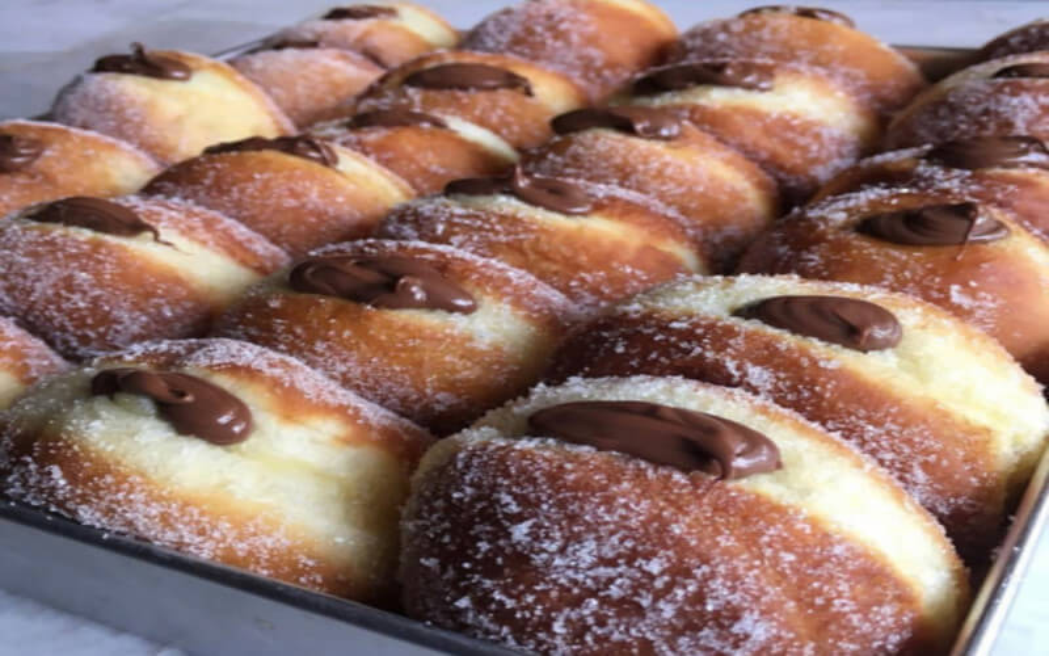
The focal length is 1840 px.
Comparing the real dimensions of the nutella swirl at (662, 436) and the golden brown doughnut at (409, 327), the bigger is the golden brown doughnut.
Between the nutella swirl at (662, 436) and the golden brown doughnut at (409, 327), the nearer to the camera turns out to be the nutella swirl.
